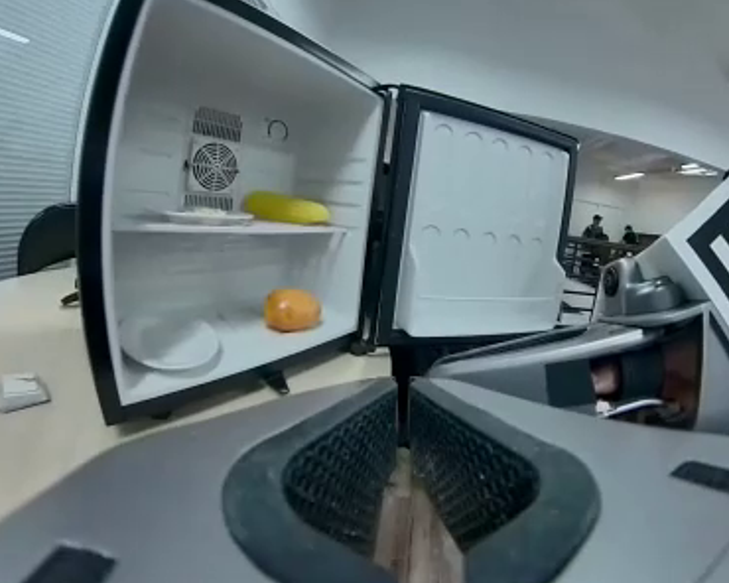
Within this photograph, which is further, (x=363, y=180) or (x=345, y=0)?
(x=345, y=0)

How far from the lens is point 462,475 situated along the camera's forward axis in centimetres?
8.3

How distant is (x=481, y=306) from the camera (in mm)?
510

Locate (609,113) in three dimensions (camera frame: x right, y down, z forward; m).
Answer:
(2.278, -1.570, 1.874)

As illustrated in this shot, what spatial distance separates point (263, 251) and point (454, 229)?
370mm

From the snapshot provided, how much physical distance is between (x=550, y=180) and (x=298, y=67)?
19.86 inches

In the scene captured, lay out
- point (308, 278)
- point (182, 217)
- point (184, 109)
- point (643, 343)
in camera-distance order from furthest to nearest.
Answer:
1. point (308, 278)
2. point (184, 109)
3. point (182, 217)
4. point (643, 343)

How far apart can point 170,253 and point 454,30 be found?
295.8cm

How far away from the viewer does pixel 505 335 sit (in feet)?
1.71

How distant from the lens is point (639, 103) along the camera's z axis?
1.74m

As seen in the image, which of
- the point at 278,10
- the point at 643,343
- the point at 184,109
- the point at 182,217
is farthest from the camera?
the point at 278,10

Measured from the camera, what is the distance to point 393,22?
2.07 m

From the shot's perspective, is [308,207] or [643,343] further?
[308,207]

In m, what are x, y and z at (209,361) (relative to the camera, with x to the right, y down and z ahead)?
(-0.191, 0.091, 0.360)

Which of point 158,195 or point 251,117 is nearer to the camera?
point 158,195

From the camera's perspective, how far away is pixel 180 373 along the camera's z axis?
0.33 meters

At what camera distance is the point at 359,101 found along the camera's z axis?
0.43 metres

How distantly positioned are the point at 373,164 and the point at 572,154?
1.373 feet

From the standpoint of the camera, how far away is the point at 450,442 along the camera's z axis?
0.289ft

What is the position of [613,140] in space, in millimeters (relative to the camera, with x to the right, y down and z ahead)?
(2523, -1429, 2126)

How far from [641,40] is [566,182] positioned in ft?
10.31

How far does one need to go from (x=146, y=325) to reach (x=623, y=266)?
53.5 centimetres

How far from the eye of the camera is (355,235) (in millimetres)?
503
